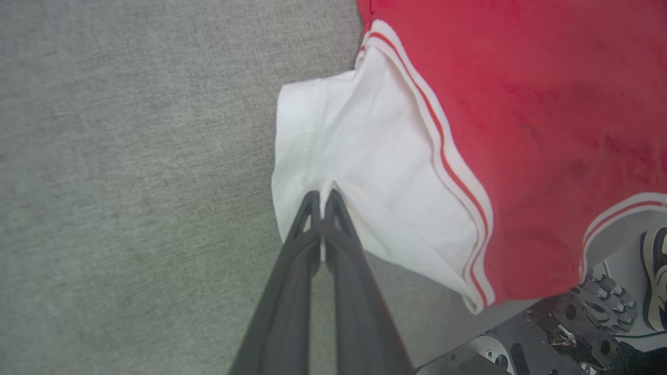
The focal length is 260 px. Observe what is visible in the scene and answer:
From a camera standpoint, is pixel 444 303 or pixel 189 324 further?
pixel 444 303

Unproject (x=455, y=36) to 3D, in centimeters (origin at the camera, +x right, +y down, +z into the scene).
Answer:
(7.3, -8.7, 15.0)

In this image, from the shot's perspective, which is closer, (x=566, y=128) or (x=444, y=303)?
(x=444, y=303)

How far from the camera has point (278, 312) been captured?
58 mm

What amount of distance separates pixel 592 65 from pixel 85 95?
309 mm

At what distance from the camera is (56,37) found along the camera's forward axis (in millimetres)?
103

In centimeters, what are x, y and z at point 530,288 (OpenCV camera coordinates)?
(12.1, 6.7, 15.2)

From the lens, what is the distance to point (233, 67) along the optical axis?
0.391 feet

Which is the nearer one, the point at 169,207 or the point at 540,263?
the point at 169,207

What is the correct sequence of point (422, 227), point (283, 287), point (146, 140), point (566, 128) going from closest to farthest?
1. point (283, 287)
2. point (146, 140)
3. point (422, 227)
4. point (566, 128)

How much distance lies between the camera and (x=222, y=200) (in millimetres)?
115

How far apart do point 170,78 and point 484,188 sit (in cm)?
17.2

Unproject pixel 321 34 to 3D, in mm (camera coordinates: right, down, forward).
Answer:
(-6, -75, 130)

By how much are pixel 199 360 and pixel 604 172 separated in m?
0.274

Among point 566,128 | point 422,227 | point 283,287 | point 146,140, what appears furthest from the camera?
point 566,128

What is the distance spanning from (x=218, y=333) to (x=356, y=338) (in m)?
0.088

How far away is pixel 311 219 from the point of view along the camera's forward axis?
89 millimetres

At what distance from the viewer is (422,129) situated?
0.140m

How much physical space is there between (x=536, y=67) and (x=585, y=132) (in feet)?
0.195

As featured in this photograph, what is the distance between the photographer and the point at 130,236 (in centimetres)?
10.6

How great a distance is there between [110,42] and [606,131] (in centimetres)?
30.7

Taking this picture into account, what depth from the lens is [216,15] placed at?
12.0 centimetres

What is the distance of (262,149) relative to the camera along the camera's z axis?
12.0 centimetres
